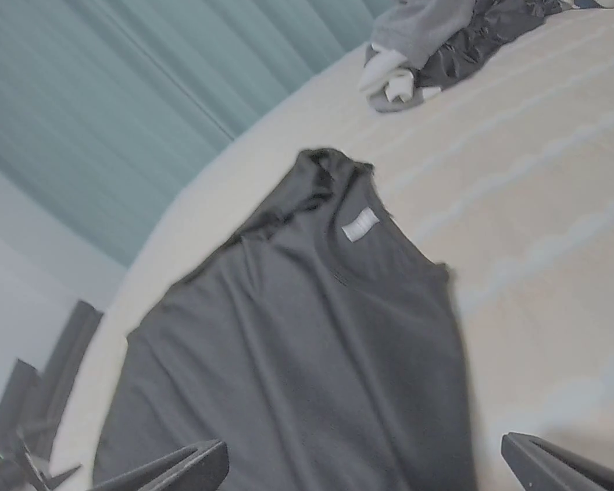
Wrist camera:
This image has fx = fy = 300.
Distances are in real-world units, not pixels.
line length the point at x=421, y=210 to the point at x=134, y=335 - 0.60 metres
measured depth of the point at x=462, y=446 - 0.10 metres
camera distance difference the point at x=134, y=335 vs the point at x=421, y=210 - 0.33 metres
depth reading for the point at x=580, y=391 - 0.08 metres
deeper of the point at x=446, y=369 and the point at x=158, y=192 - The point at x=158, y=192
